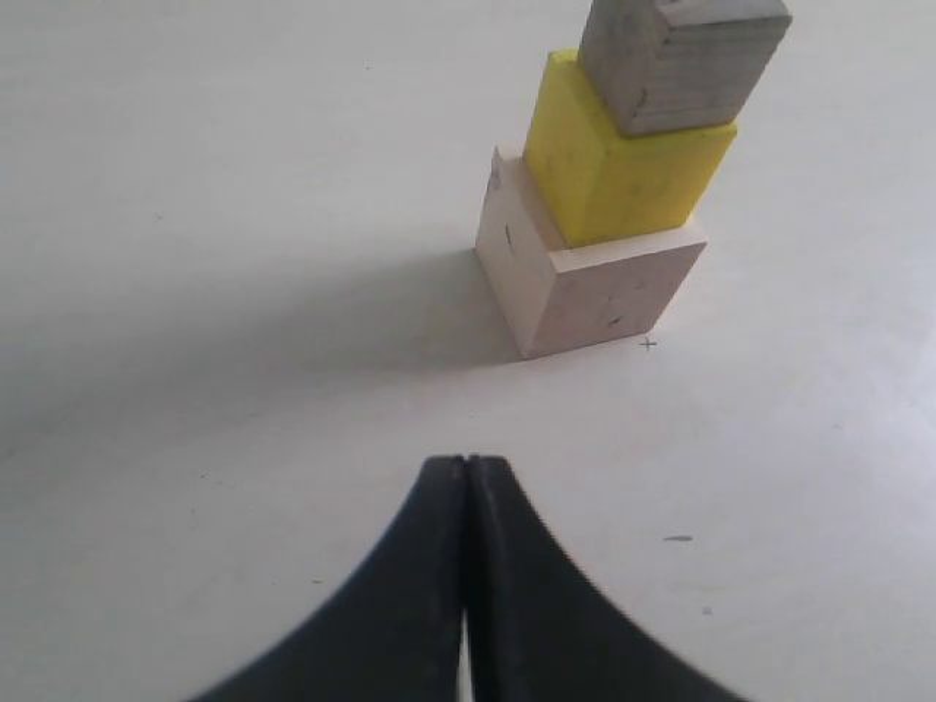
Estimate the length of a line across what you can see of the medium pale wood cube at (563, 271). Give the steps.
Physical span ≈ 10.7 cm
Opposite edges: (479, 236), (662, 312)
Apparent span = sqrt((662 - 479)^2 + (312 - 236)^2) = 198 px
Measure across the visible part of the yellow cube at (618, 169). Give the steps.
Physical span ≈ 8.1 cm
Opposite edges: (531, 128), (694, 205)
Apparent span = sqrt((694 - 531)^2 + (205 - 128)^2) = 180 px
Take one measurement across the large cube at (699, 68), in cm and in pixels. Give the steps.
Physical span ≈ 6.6 cm
Opposite edges: (585, 68), (764, 68)
Apparent span = 764 - 585 = 179 px
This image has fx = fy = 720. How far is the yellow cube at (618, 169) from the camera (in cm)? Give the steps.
Depth = focal length * physical span / apparent span = 720 * 8.1 / 180 = 32.4 cm
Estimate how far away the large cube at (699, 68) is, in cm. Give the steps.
Depth = focal length * physical span / apparent span = 720 * 6.6 / 179 = 26.5 cm
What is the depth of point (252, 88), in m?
0.467
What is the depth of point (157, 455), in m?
0.324
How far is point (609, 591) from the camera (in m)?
0.317
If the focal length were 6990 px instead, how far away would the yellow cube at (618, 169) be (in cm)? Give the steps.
Depth = focal length * physical span / apparent span = 6990 * 8.1 / 180 = 314.6 cm
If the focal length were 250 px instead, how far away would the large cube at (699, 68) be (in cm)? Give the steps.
Depth = focal length * physical span / apparent span = 250 * 6.6 / 179 = 9.2 cm
